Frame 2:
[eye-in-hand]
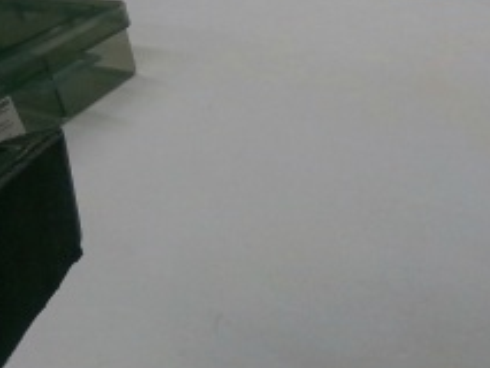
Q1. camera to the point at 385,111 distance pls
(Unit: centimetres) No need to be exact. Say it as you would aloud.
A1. Twenty-six centimetres

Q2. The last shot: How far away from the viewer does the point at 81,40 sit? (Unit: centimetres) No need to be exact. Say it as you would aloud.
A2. Twenty-eight centimetres

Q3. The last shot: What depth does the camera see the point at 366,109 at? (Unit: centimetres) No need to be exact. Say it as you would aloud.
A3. Twenty-six centimetres

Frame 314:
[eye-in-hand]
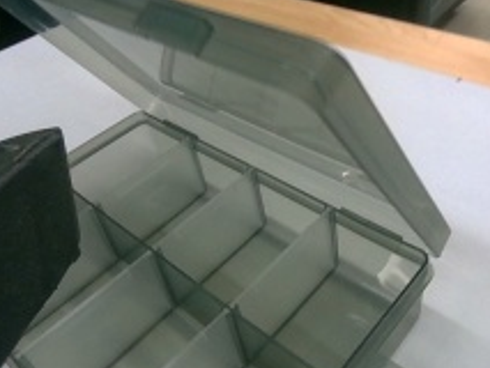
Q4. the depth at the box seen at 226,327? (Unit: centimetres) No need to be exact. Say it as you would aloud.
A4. Nineteen centimetres

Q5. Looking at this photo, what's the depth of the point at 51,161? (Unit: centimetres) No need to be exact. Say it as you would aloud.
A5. Eight centimetres

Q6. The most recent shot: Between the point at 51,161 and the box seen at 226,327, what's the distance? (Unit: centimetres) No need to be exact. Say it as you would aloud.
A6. Thirteen centimetres

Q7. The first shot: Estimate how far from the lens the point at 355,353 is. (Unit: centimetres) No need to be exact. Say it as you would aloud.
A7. Fifteen centimetres

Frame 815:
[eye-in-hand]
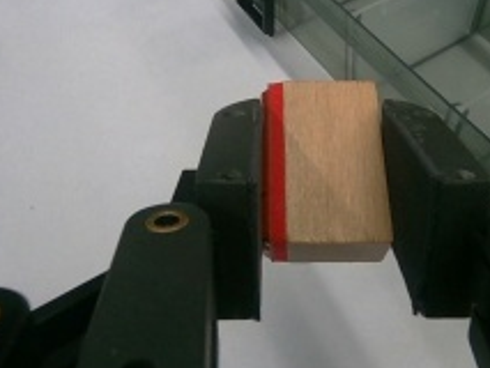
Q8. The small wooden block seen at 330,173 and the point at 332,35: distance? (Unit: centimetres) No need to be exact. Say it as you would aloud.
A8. Nine centimetres

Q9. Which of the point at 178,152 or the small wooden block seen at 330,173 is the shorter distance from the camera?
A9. The small wooden block seen at 330,173

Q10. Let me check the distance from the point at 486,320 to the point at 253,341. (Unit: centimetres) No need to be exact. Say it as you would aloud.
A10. Nine centimetres

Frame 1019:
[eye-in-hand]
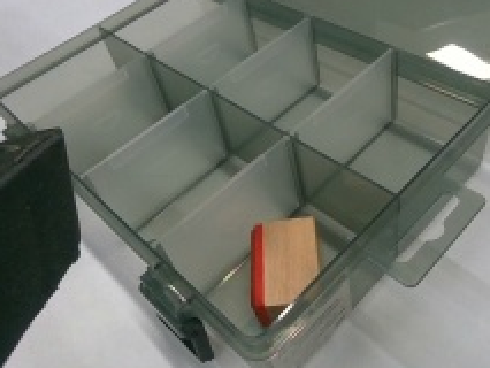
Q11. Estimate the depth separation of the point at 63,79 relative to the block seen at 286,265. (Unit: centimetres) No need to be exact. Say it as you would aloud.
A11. Nine centimetres

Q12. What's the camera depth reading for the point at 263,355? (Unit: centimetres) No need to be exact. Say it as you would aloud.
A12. Fourteen centimetres

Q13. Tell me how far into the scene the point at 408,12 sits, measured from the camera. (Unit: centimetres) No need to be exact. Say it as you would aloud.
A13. Twenty-nine centimetres

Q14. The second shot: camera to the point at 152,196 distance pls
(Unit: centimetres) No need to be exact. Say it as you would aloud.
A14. Twenty-seven centimetres

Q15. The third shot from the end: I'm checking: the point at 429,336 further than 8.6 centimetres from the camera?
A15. Yes

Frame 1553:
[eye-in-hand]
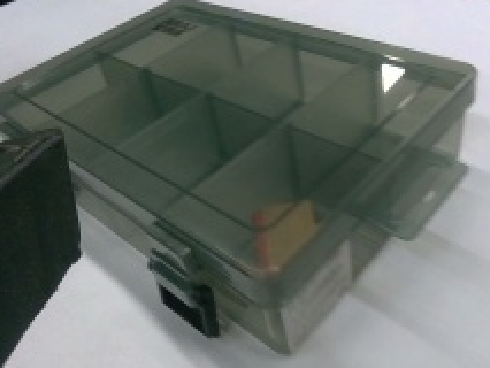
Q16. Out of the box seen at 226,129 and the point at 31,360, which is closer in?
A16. The point at 31,360

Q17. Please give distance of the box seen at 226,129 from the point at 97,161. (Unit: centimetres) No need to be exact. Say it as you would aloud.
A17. Six centimetres

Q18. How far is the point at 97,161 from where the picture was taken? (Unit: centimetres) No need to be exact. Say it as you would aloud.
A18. Twenty centimetres

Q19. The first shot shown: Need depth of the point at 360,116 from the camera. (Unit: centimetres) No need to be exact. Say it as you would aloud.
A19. Twenty-six centimetres

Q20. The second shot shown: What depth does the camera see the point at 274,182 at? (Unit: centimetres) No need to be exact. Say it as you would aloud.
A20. Twenty-four centimetres

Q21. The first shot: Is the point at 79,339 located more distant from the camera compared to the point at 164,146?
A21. No

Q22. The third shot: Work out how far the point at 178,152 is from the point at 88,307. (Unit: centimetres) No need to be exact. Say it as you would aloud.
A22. Twelve centimetres

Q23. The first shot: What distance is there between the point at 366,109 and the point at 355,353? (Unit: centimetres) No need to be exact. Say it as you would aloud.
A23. Fourteen centimetres

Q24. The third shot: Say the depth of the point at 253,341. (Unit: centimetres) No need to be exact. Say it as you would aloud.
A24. Fifteen centimetres

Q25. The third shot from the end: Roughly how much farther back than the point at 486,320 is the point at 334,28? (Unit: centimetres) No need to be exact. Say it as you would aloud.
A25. Nine centimetres

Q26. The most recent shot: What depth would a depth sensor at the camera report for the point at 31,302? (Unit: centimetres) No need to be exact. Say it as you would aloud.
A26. Eight centimetres

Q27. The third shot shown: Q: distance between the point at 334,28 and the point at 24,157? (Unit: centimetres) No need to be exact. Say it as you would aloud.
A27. Thirteen centimetres

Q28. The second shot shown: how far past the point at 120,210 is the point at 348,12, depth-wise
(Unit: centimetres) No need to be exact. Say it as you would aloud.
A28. Twenty-four centimetres

